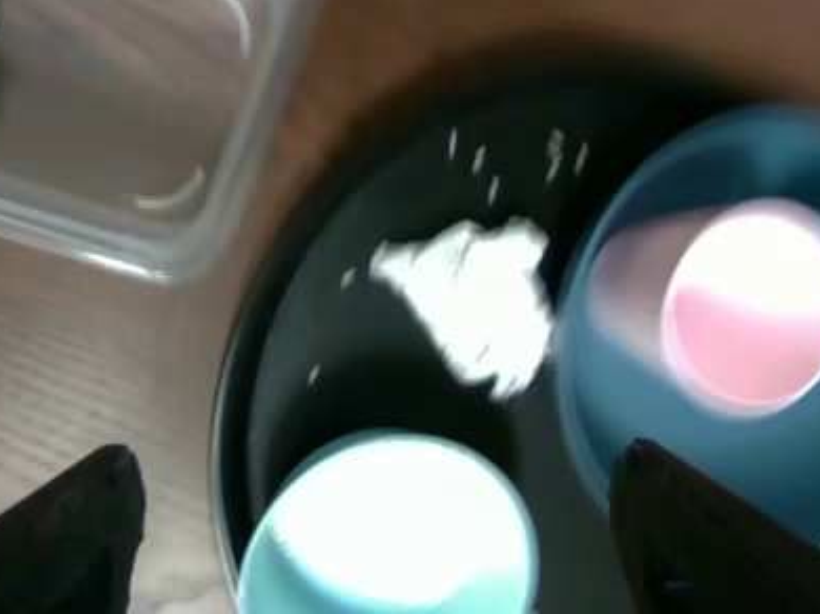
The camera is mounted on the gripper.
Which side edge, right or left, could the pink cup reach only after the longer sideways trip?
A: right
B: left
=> B
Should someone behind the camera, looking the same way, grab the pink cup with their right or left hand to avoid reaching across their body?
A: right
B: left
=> A
